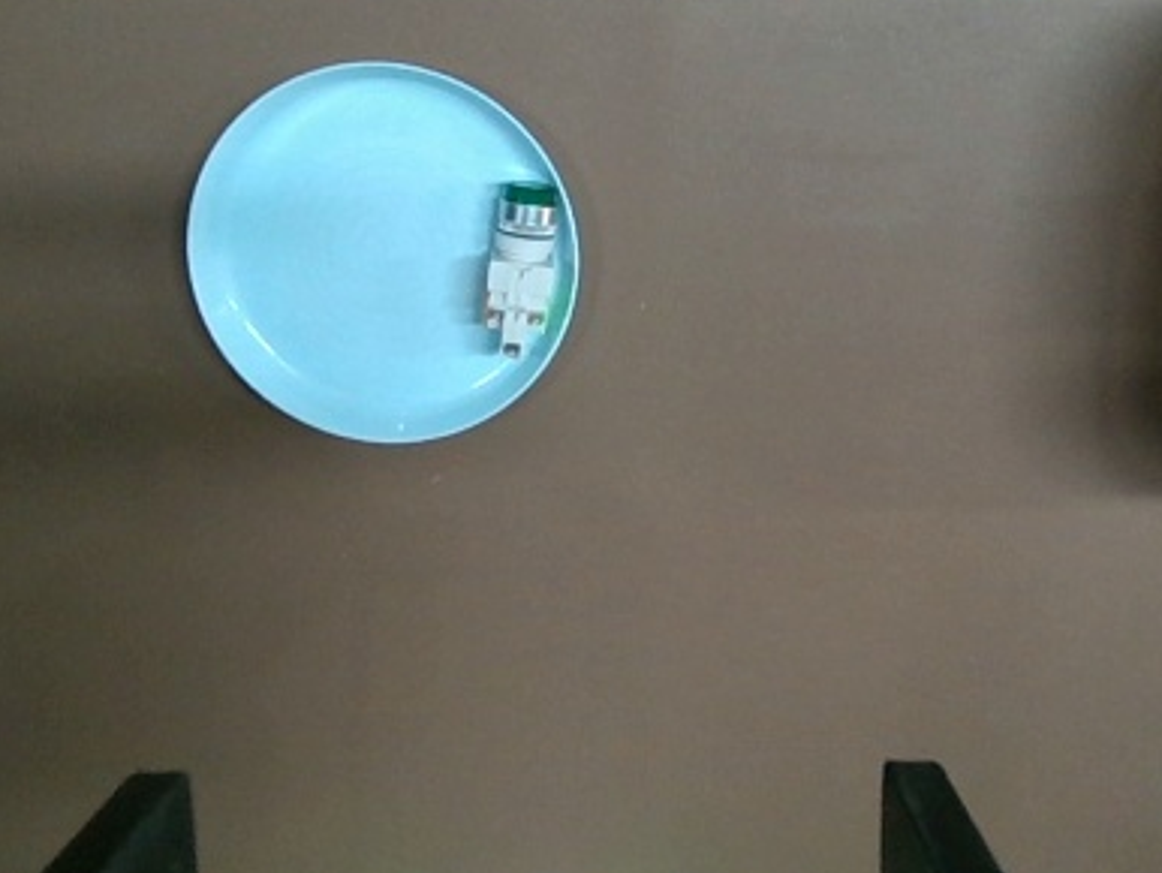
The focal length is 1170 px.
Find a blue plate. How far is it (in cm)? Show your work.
Location: (344, 203)
Edges: (188, 252), (576, 252)
Apparent size = 576 - 188 = 388 px
Real size ≈ 18.5 cm
Depth = focal length × real size / apparent size = 1170 × 18.5 / 388 = 55.8 cm
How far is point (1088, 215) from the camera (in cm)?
57.4
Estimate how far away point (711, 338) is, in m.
0.589
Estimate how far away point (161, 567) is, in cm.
61.8
